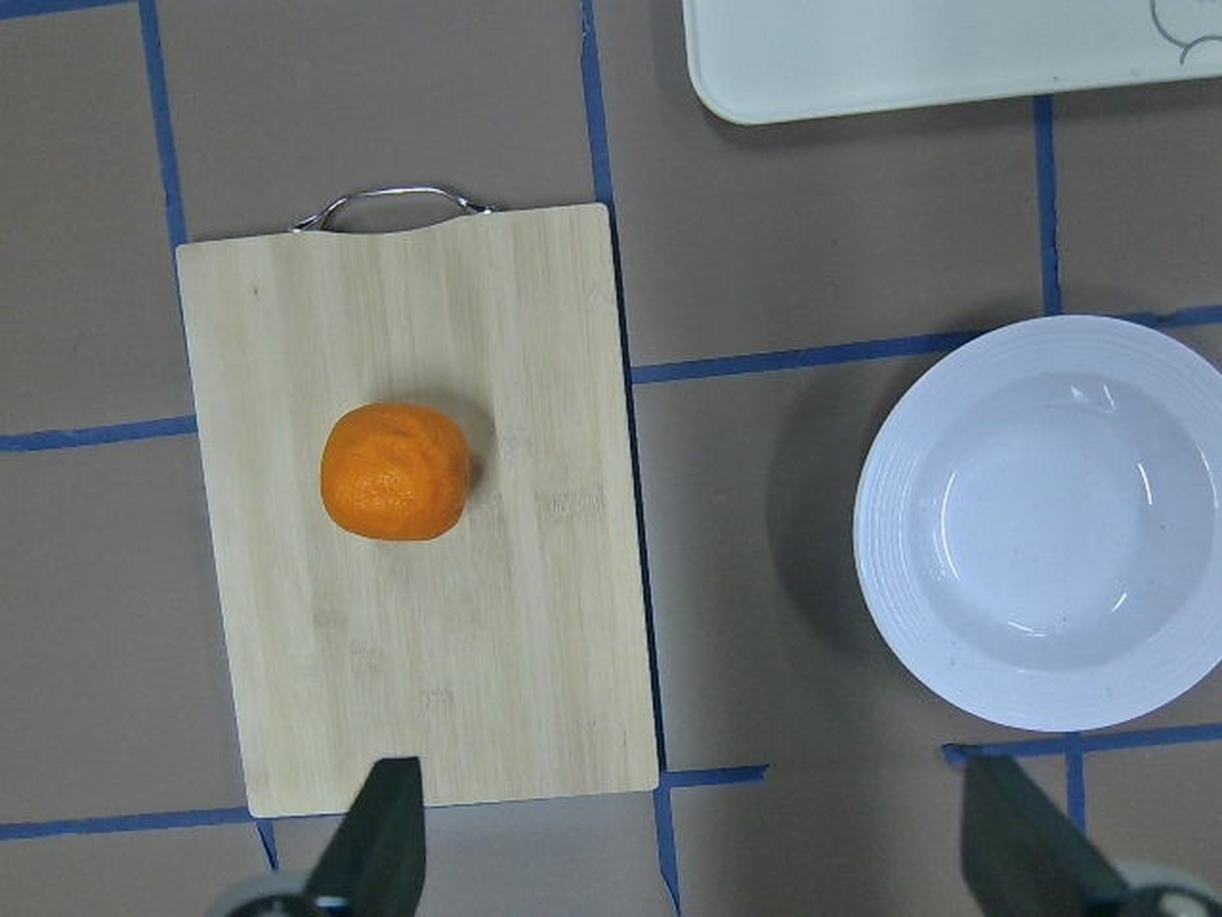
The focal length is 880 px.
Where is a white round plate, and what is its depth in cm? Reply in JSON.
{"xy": [1037, 520], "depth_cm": 49.4}
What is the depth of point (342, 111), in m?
0.483
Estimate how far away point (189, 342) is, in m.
0.492
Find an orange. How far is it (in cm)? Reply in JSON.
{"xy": [396, 459], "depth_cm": 43.4}
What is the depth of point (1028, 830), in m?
0.123
